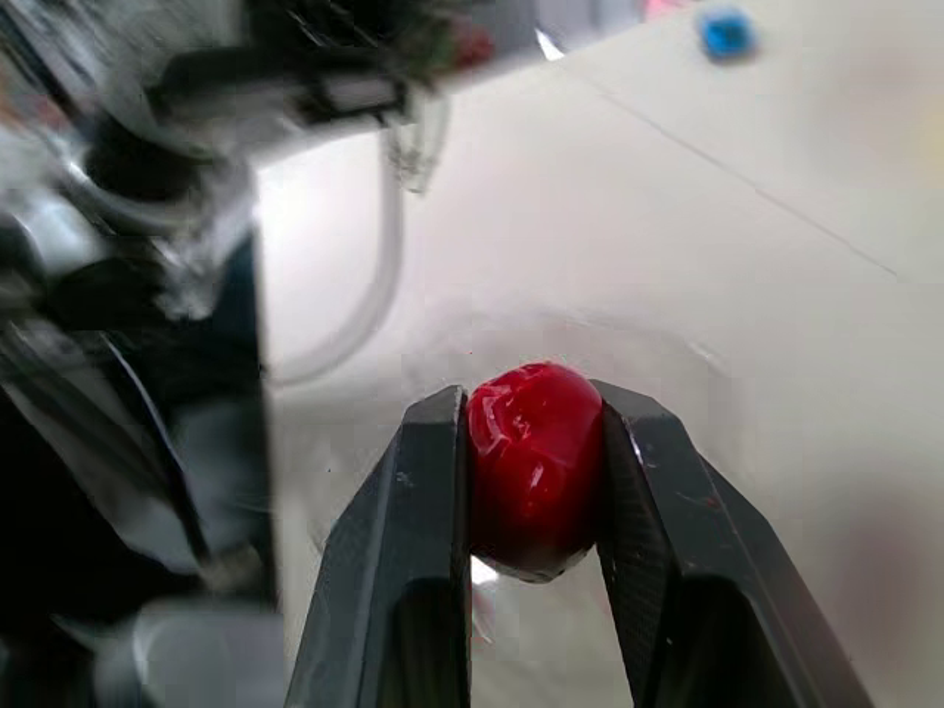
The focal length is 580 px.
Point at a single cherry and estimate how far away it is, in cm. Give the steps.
Position in the image: (536, 463)
Opposite edges: (533, 363), (540, 582)
Span in pixels = sqrt((540 - 533)**2 + (582 - 363)**2) = 219 px
Physical span ~ 3.1 cm
Depth = focal length * physical span / span in pixels = 580 * 3.1 / 219 = 8.2 cm
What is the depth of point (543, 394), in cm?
8.3
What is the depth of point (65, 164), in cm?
27.6
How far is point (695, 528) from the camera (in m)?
0.060
